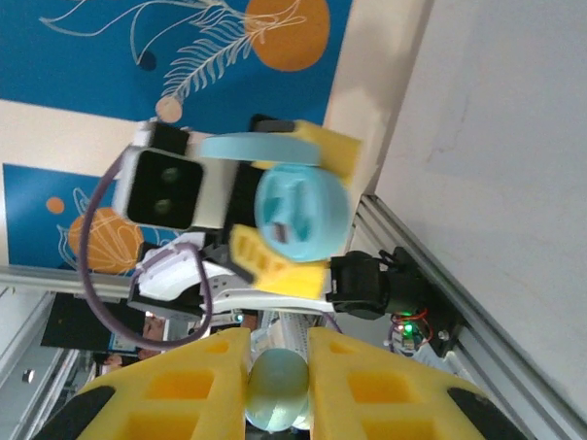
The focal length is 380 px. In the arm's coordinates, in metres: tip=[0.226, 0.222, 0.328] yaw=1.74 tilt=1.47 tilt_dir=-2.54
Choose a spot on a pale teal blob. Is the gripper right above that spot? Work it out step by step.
Pale teal blob: at (277, 395)
Where the gripper would land: (279, 343)
Gap right in the picture ≈ 0.003 m
Gap up in the picture ≈ -0.013 m
Picture right, in the arm's axes = (cos(yaw), sin(yaw)) = (cos(1.74), sin(1.74)) = (-0.168, 0.986)
Picture up, in the arm's axes = (-sin(yaw), cos(yaw)) = (-0.986, -0.168)
Move = gap right · picture right + gap up · picture up = 0.003 · (-0.168, 0.986) + (-0.013) · (-0.986, -0.168) = (0.012, 0.005) m
Target = tip + move = (0.226, 0.222) + (0.012, 0.005) = (0.238, 0.227) m
Distance to move = √(0.012² + 0.005²) = 0.013 m
Lined up (within 0.02 m)? 0.013 < 0.02, so yes
